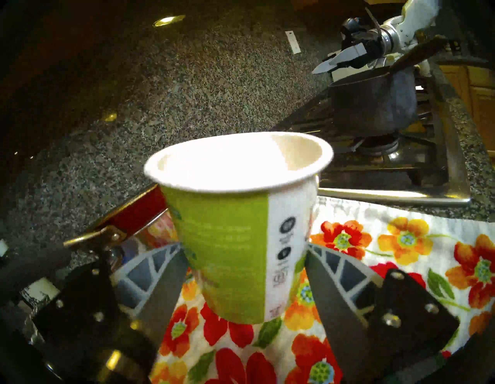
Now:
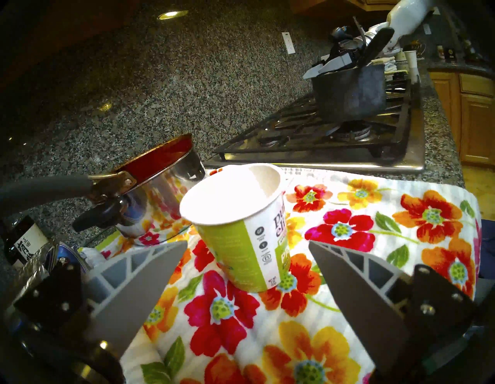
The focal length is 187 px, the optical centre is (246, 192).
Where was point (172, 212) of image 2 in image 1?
hidden
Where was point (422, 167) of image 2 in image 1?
[468, 198]
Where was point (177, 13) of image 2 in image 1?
[173, 18]
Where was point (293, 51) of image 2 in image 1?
[299, 50]
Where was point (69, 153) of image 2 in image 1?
[62, 183]
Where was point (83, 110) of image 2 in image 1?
[73, 135]
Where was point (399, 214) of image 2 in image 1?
[452, 271]
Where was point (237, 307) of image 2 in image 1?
out of view
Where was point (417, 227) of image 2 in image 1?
[469, 288]
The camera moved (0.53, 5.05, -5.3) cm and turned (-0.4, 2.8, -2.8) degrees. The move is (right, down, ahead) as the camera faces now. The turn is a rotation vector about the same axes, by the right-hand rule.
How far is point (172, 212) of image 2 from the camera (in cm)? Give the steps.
Same point in image 1: hidden, so can't triangulate
Depth ≈ 27.8 cm
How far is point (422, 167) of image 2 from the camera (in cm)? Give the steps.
Same point in image 1: (468, 198)
Lens distortion: too large to triangulate
Depth ≈ 21.2 cm
